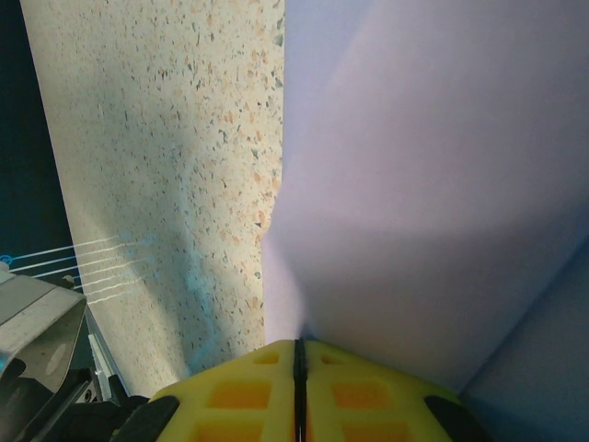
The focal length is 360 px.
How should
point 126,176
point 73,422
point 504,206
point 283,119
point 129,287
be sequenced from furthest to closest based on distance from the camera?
1. point 129,287
2. point 126,176
3. point 73,422
4. point 283,119
5. point 504,206

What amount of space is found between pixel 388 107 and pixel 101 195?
287mm

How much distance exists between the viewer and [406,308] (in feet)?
0.221

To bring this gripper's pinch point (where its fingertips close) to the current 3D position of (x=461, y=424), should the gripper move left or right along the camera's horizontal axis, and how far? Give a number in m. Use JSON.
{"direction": "right", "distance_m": 0.024}

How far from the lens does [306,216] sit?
8.4cm

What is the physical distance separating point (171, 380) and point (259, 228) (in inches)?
6.99

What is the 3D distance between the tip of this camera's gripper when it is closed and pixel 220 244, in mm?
55

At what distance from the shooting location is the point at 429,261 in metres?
0.062

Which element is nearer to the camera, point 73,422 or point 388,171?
point 388,171

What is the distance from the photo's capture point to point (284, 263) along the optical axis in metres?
0.096

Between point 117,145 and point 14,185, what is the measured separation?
16.98 inches

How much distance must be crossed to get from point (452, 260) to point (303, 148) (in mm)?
40

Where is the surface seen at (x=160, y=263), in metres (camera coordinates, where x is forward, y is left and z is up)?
(0.197, 0.074, -0.021)

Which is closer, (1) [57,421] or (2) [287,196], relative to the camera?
(2) [287,196]

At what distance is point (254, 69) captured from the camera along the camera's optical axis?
9.3 cm

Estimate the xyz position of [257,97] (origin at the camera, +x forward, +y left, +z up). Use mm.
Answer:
(94, 10, 33)

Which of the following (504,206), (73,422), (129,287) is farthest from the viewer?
(129,287)

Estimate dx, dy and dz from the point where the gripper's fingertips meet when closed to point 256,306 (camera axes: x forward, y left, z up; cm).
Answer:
(2.6, 1.4, 0.8)

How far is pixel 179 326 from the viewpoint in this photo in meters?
0.193

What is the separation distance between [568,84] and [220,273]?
117mm

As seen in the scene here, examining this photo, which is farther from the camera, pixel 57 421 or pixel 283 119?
pixel 57 421

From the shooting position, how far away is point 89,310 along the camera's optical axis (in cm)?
56.0

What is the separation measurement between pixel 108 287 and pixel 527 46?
400mm

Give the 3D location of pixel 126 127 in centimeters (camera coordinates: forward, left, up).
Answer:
(19.4, 9.2, 5.3)

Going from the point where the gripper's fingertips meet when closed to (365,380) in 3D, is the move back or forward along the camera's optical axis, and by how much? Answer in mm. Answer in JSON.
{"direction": "back", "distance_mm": 24}

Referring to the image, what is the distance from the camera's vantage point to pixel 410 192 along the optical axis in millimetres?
61

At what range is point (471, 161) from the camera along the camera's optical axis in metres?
0.052
